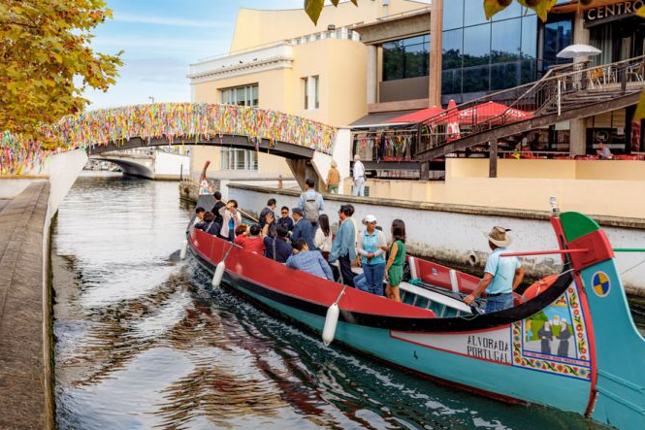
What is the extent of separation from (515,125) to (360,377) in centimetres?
1286

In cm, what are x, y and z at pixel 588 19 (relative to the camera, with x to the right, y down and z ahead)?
(1028, -755, 2647)

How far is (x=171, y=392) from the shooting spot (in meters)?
9.64

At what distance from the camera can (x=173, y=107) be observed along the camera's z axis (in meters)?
28.6

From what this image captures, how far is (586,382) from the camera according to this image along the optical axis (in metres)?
8.12

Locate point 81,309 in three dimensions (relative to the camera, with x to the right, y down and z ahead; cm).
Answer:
(-523, 204, 1486)

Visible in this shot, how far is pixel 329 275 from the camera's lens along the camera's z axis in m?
12.6

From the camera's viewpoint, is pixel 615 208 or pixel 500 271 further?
pixel 615 208

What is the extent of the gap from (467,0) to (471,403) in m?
25.6

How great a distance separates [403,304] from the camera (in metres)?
10.2

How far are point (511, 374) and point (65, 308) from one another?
10067mm

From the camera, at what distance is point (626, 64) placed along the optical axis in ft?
71.9

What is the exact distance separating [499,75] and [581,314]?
23.5 meters

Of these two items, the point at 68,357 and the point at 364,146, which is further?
the point at 364,146

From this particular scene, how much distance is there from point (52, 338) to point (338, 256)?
535 centimetres

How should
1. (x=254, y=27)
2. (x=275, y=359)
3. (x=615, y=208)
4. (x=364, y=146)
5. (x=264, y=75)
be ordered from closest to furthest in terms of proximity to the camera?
1. (x=275, y=359)
2. (x=615, y=208)
3. (x=364, y=146)
4. (x=264, y=75)
5. (x=254, y=27)

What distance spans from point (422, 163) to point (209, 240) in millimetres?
9780

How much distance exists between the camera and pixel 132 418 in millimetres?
8672

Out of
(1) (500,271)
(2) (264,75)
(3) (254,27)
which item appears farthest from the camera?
(3) (254,27)

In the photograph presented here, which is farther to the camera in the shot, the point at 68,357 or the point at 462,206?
the point at 462,206

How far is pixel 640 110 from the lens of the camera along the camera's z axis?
4.95ft

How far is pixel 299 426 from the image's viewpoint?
8664 mm

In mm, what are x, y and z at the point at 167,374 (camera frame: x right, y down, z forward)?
(-2372, 2429, 10483)
